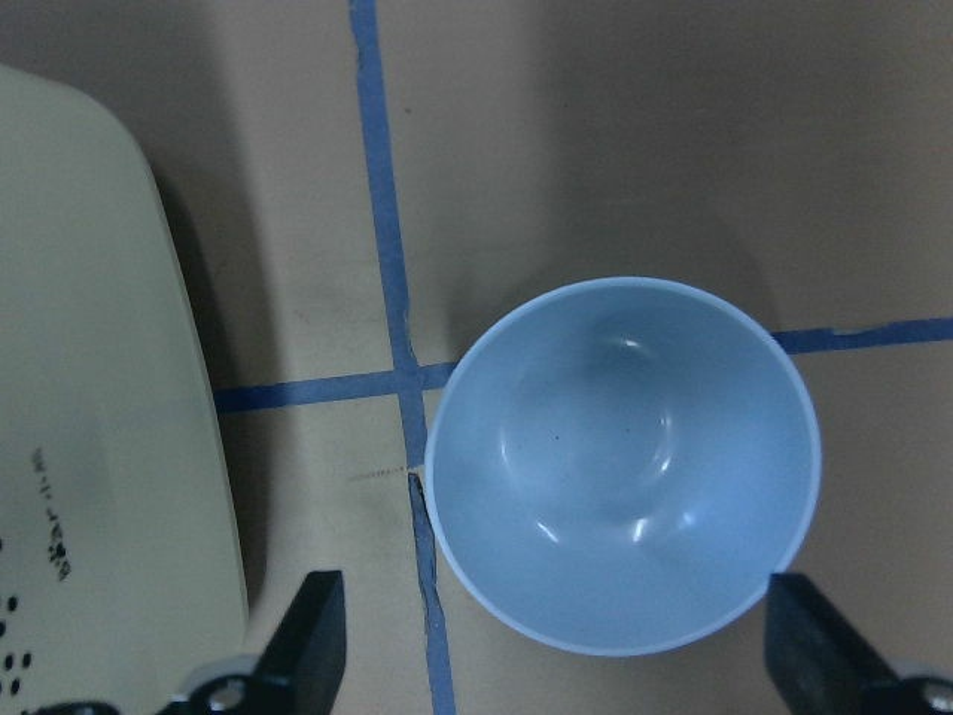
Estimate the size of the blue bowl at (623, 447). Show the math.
True span ≈ 13.7 cm
Edges: (426, 466), (819, 466)
Apparent span = 819 − 426 = 393 px
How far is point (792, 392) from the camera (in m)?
0.24
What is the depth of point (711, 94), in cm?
26.8
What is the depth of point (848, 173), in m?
0.27
